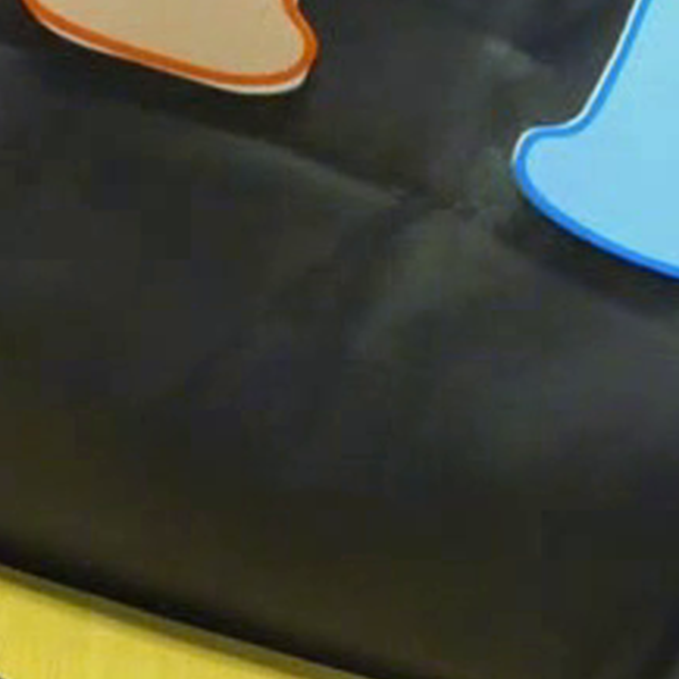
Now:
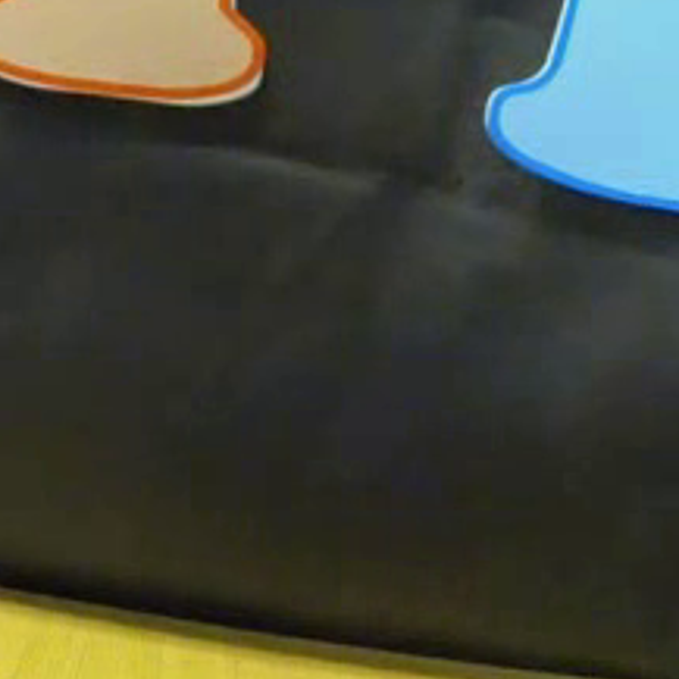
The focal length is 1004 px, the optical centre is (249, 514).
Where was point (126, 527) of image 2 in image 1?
[73, 500]
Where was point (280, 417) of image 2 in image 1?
[249, 414]
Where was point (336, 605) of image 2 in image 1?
[265, 607]
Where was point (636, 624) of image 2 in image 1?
[555, 670]
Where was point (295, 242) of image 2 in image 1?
[302, 244]
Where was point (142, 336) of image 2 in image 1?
[130, 312]
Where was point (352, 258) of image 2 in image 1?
[354, 268]
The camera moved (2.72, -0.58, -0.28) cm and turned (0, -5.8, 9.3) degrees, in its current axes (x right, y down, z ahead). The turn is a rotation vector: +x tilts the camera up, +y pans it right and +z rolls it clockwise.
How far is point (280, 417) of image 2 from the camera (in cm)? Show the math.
Match in image 1: (249, 414)
Lens distortion: too large to triangulate
Depth by eye ~ 53.9 cm
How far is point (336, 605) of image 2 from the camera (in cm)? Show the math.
Match in image 1: (265, 607)
Lens distortion: too large to triangulate
Depth by eye ~ 59.5 cm
